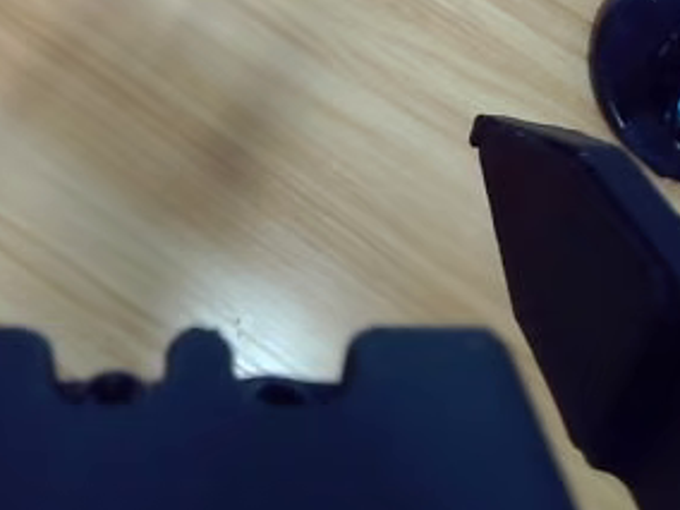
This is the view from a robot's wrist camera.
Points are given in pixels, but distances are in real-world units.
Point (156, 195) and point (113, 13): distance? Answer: 8.5 cm
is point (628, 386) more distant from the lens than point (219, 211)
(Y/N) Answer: N
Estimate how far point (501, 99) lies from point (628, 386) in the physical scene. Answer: 26.6 cm
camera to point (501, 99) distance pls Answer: 33.7 cm
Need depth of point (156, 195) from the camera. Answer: 30.0 cm
